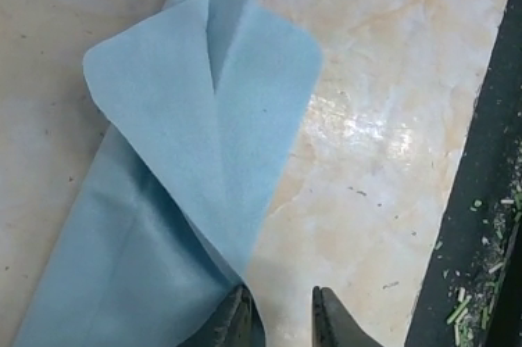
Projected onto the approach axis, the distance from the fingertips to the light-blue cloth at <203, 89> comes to 46 millimeters.
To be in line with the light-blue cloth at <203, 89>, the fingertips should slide 23 millimeters left.
